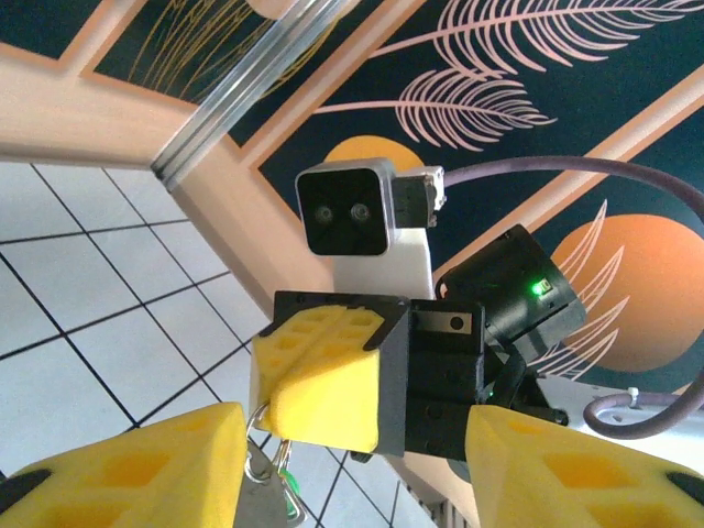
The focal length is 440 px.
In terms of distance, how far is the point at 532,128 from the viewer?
606 millimetres

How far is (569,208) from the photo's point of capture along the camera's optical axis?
24.19 inches

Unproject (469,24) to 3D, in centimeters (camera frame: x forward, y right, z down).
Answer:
(60.0, 16.6, -33.6)

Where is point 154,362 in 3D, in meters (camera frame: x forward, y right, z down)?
(0.429, -0.194, 0.095)

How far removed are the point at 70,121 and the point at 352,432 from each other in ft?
1.768

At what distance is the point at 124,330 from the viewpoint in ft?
1.395

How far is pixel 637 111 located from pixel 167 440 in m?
0.690

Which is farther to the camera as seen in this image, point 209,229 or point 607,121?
point 209,229

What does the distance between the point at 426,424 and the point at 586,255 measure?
537mm

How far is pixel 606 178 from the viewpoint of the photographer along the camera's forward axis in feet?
1.956

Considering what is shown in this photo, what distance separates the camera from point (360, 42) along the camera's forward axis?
637mm

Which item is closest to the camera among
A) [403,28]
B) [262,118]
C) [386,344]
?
[386,344]

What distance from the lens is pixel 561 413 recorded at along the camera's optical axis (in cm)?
27.9

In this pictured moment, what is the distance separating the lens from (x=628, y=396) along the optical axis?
300 millimetres

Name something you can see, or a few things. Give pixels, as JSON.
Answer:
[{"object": "keyring", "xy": [263, 444]}]

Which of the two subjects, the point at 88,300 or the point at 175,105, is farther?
the point at 175,105

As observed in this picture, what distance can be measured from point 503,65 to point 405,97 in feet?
0.460

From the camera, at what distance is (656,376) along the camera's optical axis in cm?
62.8
